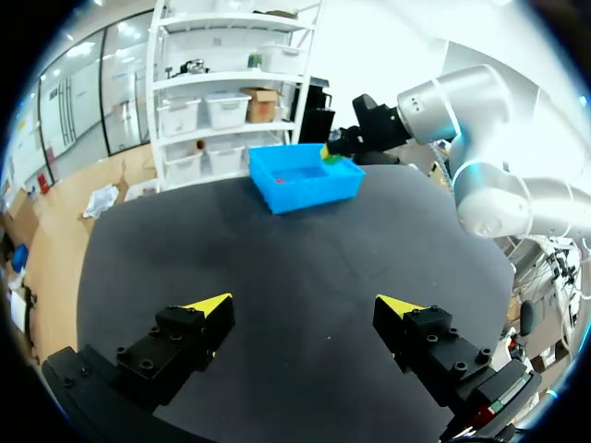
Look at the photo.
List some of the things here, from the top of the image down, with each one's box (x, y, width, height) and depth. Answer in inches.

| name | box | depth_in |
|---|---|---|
| white metal shelf | [153, 71, 151, 19] | 39.8 |
| brown cardboard box | [241, 88, 38, 35] | 47.9 |
| clear plastic storage box | [205, 92, 46, 37] | 41.6 |
| clear plastic storage box | [157, 98, 44, 39] | 36.0 |
| white metal shelf | [157, 122, 139, 25] | 53.4 |
| clear plastic storage box | [206, 136, 40, 39] | 52.6 |
| clear plastic storage box | [164, 141, 39, 45] | 46.2 |
| blue plastic bin | [249, 144, 116, 70] | 18.9 |

